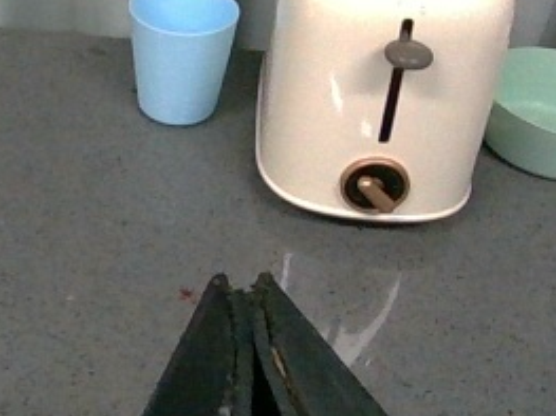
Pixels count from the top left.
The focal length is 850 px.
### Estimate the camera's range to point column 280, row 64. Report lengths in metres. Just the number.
0.496

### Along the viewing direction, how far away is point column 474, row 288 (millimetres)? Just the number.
517

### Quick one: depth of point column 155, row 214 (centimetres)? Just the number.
52.8

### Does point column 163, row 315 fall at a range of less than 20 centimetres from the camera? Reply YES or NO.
NO.

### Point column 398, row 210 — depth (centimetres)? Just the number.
52.2

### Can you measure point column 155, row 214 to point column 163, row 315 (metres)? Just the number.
0.085

